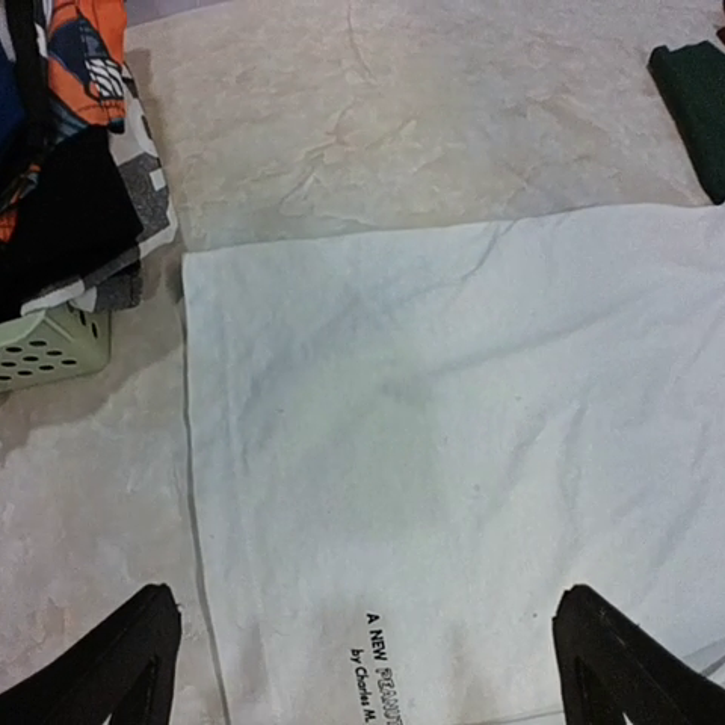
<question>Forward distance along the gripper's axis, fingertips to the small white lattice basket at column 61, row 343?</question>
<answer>13.3 cm</answer>
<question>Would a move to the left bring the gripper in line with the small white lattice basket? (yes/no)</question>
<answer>Yes</answer>
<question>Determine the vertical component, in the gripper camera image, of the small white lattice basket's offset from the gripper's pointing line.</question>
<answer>0.2 cm up</answer>
